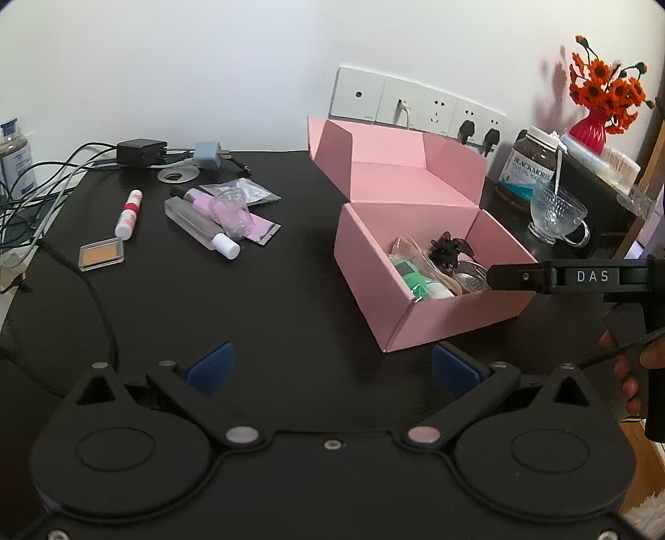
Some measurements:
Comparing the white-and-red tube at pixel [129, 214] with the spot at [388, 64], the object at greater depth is the spot at [388, 64].
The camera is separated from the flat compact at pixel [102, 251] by 23 centimetres.
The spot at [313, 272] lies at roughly 27 centimetres from the camera.
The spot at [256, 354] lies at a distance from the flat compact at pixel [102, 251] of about 18 centimetres.
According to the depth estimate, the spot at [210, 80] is 38 centimetres from the camera.
